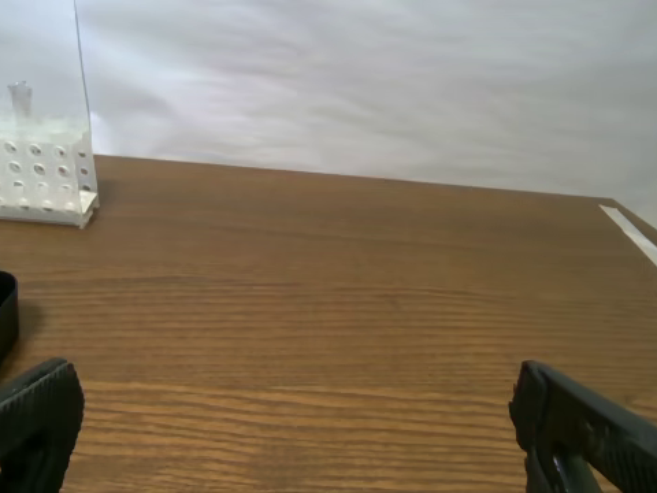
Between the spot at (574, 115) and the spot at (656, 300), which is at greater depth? The spot at (574, 115)
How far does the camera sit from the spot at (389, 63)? About 56.6 cm
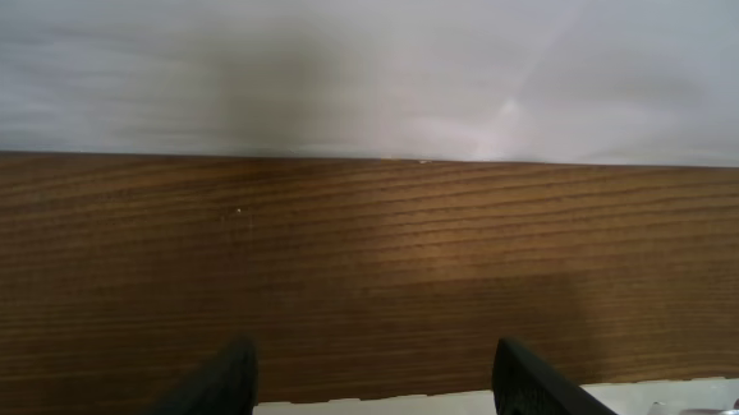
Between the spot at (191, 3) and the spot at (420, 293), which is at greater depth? The spot at (420, 293)
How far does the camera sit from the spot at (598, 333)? About 23.7 cm
